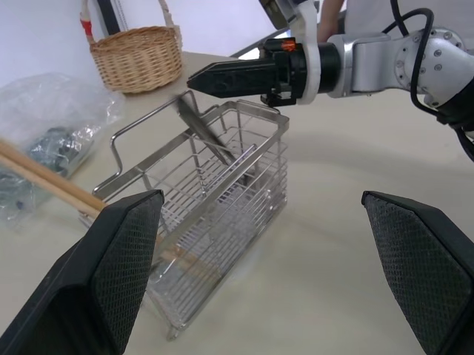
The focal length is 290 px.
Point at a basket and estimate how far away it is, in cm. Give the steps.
Position in the image: (137, 61)
Opposite edges: (89, 46), (181, 46)
Apparent span = 181 - 89 = 92 px
Actual span: about 20.7 cm
Distance from the camera = focal length * actual span / apparent span = 290 * 20.7 / 92 = 65.2 cm
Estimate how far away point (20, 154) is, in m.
0.209
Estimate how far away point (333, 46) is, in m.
0.272
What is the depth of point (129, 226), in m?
0.073
